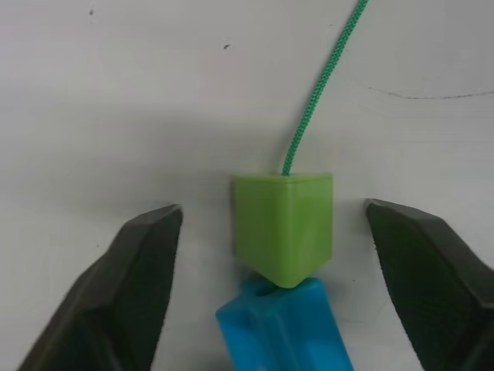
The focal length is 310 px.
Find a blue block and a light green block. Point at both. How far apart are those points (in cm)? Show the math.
Blue block: at (285, 325), depth ≈ 8.4 cm
Light green block: at (285, 227), depth ≈ 8.1 cm
Offset across the image ≈ 2.7 cm
Depth offset = 8.4 - 8.1 = 0.3 cm
Total distance = sqrt(offset across the image^2 + depth offset^2) = sqrt(2.7^2 + 0.3^2) = 2.7 cm
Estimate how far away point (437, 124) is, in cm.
9.6
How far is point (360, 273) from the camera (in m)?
0.10
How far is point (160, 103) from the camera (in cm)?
9.8
